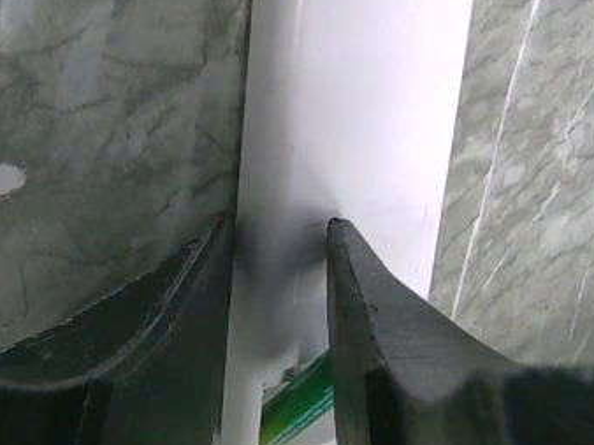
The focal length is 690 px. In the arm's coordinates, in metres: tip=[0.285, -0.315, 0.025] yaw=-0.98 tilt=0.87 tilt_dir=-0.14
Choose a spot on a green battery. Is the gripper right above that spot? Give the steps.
Green battery: pixel (304, 400)
Spot straight below the gripper: (277, 232)
Error right in the picture: about 0.003 m
Error up in the picture: about -0.041 m
Picture right, in the arm's axes = (cos(yaw), sin(yaw)) = (cos(-0.98), sin(-0.98)) = (0.557, -0.830)
Picture up, in the arm's axes = (-sin(yaw), cos(yaw)) = (0.830, 0.557)
Move = error right * picture right + error up * picture up = 0.003 * (0.557, -0.830) + (-0.041) * (0.830, 0.557) = (-0.032, -0.025) m
Goal = tip + move = (0.285, -0.315) + (-0.032, -0.025) = (0.253, -0.340) m
Length of the move = sqrt((-0.032)^2 + (-0.025)^2) = 0.041 m
Lined up (within 0.02 m)? 0.041 >= 0.02, so no
